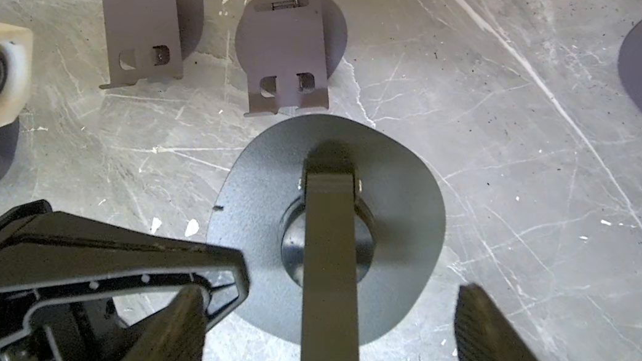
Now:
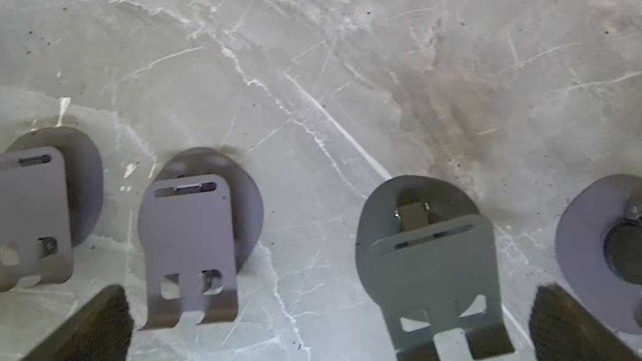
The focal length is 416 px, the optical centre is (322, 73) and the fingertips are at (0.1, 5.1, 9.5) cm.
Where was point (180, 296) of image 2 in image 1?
[277, 94]
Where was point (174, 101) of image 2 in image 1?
out of view
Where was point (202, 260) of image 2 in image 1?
[296, 64]
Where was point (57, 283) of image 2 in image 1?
[170, 83]
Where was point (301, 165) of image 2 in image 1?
out of view
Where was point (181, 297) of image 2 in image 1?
[278, 96]
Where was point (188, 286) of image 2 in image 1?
[284, 87]
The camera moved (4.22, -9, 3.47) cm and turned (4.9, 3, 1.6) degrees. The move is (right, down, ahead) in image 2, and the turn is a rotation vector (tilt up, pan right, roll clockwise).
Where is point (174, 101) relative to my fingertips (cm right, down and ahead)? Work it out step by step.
Same point in image 1: out of view, so can't triangulate
Estimated depth ≈ 30.0 cm
Right of the camera = (x − centre x) × depth / focal length = (174 − 322) × 30.0 / 416 = -10.7 cm
Down from the camera = (y − centre y) × depth / focal length = (101 − 73) × 30.0 / 416 = 2.0 cm
From the fingertips = (right, down, depth) − fingertips = (-10.7, 2.0, 30.0) − (0.1, 5.1, 9.5) = (-10.8, -3.1, 20.5) cm
Is that point where the fingertips would close? no
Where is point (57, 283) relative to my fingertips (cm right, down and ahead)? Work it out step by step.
Same point in image 1: (170, 83)
Lens distortion: small, but non-square pixels can throw off triangulation
Estimated depth ≈ 27.1 cm
Right of the camera ≈ -17.4 cm
Down from the camera ≈ 12.8 cm
From the fingertips = (right, down, depth) − fingertips = (-17.4, 12.8, 27.1) − (0.1, 5.1, 9.5) = (-17.5, 7.7, 17.6) cm
Is that point where the fingertips would close? no
